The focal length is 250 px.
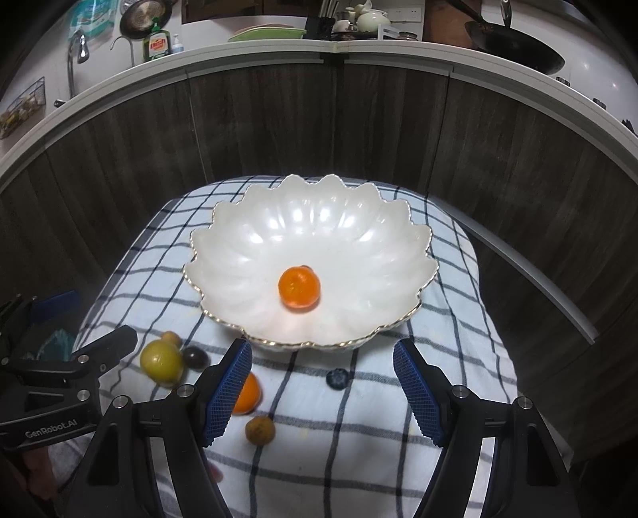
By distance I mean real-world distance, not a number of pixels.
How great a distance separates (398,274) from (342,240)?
106 mm

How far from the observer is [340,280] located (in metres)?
0.30

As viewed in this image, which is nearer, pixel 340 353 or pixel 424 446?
pixel 424 446

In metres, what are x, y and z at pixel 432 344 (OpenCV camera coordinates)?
(0.119, 0.074, 0.239)

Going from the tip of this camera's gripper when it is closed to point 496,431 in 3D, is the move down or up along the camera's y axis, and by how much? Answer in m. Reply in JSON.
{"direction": "down", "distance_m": 0.019}

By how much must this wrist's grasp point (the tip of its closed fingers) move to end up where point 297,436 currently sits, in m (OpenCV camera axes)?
(-0.023, 0.105, 0.052)

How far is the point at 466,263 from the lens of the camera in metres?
0.33

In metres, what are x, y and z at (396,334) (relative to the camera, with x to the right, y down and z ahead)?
(0.080, 0.064, 0.252)

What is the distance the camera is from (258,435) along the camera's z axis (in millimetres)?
163

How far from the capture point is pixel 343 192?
14.04 inches

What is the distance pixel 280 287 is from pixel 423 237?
174 millimetres

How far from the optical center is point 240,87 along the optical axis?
463 mm

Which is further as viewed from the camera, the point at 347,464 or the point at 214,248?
the point at 214,248

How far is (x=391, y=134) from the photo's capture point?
559mm

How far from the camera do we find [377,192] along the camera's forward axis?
33.8 centimetres

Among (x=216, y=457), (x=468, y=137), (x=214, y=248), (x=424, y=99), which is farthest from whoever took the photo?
(x=424, y=99)

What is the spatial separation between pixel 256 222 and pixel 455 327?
301 millimetres

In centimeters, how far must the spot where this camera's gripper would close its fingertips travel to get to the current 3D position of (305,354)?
12.0

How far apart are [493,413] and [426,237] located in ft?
0.76

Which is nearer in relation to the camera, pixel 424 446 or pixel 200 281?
pixel 424 446

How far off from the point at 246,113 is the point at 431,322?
2.103ft

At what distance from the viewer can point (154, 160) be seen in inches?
17.69

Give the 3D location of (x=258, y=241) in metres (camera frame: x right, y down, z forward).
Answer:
(-0.093, -0.049, 0.345)

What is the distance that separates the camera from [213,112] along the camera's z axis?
0.47 m

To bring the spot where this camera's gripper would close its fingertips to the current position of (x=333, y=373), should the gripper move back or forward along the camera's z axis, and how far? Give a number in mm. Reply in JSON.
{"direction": "forward", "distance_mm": 83}

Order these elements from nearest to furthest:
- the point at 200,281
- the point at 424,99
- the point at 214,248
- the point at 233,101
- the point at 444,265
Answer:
the point at 200,281 → the point at 214,248 → the point at 444,265 → the point at 424,99 → the point at 233,101

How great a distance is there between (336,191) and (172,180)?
1.492ft
